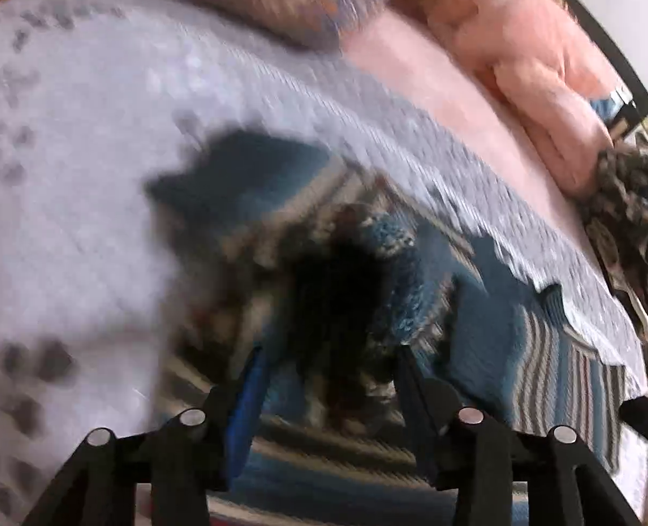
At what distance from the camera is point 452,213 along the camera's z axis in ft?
1.08

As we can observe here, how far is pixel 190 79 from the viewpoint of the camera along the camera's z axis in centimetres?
25.3

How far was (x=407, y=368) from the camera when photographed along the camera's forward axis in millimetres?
106

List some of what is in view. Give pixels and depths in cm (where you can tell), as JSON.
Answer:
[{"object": "pale grey patterned bedspread", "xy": [35, 171]}, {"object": "pink blanket", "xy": [535, 80], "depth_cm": 57.2}, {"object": "striped knit garment", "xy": [331, 483], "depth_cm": 15.0}]

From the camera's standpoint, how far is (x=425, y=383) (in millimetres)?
94

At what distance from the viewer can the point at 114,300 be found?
0.15 m

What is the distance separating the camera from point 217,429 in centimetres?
7.3

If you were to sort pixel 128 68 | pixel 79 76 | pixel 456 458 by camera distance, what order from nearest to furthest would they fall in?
pixel 456 458, pixel 79 76, pixel 128 68

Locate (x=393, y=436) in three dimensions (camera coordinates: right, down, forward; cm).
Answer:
(4.2, 10.6, 17.8)

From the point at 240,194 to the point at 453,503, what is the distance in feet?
0.85

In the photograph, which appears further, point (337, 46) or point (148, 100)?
point (337, 46)

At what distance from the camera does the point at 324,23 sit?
29.3 cm

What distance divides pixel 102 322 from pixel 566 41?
1.05 m

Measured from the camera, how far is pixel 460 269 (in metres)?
0.28

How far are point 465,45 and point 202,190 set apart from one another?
2.791ft

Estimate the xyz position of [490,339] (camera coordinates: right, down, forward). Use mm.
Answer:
(141, 65, 250)

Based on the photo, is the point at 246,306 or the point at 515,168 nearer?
the point at 246,306

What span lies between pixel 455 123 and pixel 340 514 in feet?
1.73
